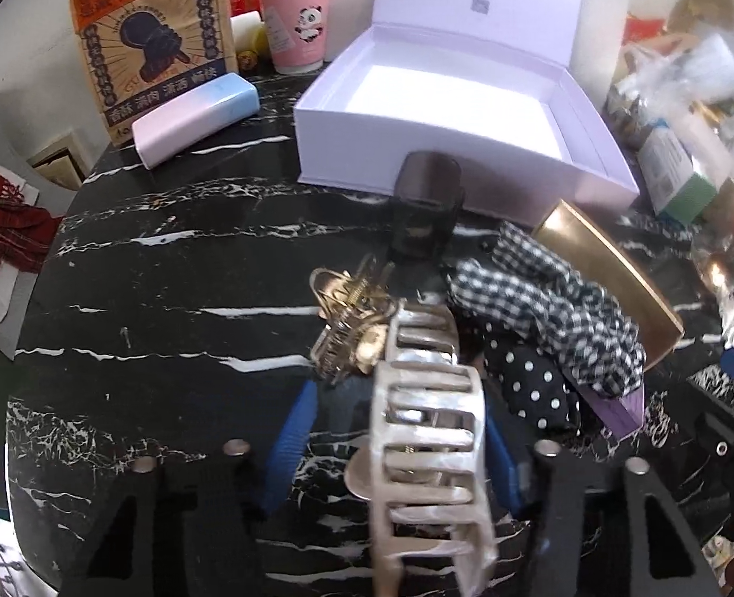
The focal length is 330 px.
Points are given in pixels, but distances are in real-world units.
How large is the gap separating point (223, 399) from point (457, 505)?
12.0 centimetres

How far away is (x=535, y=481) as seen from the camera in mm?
63

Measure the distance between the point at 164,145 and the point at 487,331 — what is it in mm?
281

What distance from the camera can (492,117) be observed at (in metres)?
0.27

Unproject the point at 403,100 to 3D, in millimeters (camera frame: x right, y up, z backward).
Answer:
(33, 189, -268)

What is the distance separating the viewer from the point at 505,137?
0.813 ft

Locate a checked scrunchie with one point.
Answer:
[549, 302]

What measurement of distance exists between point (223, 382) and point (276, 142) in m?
0.19

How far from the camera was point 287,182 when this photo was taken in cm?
21.5

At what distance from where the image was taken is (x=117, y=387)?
0.14m

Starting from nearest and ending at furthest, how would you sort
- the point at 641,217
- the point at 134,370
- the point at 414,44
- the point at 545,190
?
1. the point at 134,370
2. the point at 545,190
3. the point at 641,217
4. the point at 414,44

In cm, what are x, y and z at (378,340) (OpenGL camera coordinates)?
(0.5, -1.8, -13.5)

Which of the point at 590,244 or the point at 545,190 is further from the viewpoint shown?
the point at 545,190

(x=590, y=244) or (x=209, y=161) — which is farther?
(x=209, y=161)

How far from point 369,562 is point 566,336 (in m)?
0.13

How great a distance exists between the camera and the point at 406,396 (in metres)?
0.10

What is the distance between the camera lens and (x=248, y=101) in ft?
0.79

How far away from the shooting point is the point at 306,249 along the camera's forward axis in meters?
0.19
